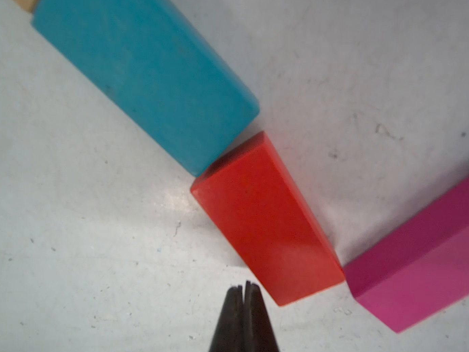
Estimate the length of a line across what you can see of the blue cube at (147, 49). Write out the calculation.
True span ≈ 3.0 cm
Edge pixels: (106, 94), (181, 14)
Span in pixels = √((181 - 106)² + (94 - 14)²) = 110 px
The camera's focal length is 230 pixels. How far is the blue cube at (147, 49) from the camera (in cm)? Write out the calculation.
Distance from the camera = focal length · true span / span in pixels = 230 · 3.0 / 110 = 6.3 cm
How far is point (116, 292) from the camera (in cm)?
11.5
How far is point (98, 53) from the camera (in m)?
0.062
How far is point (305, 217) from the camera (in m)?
0.073
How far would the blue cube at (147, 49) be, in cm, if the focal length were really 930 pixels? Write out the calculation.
Distance from the camera = focal length · true span / span in pixels = 930 · 3.0 / 110 = 25.4 cm
